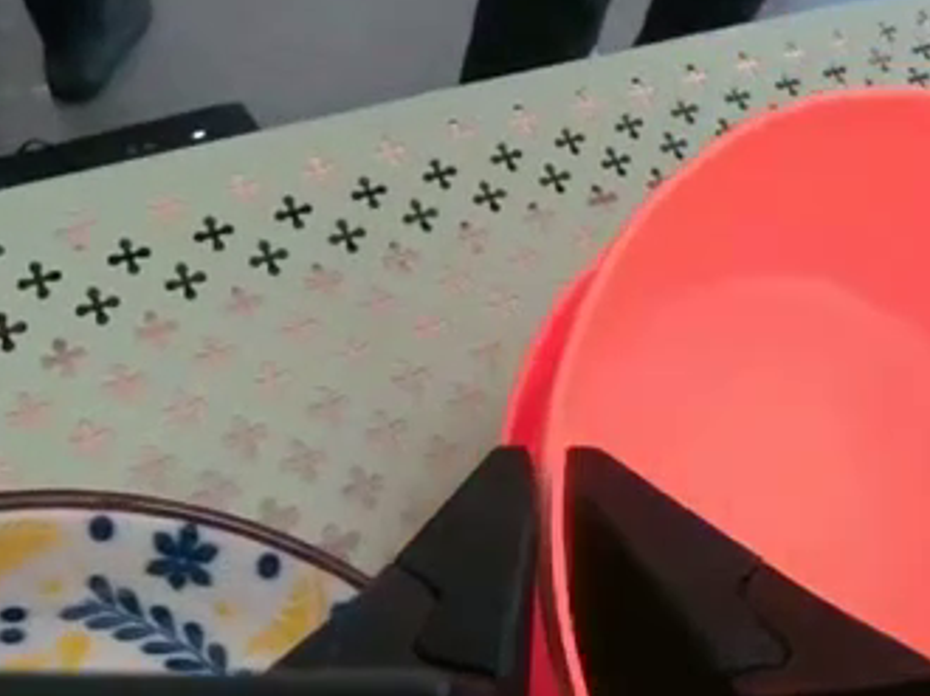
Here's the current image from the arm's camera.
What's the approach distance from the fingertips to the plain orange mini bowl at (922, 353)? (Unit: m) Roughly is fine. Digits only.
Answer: 0.05
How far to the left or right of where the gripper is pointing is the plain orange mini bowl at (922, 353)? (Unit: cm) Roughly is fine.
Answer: right by 7
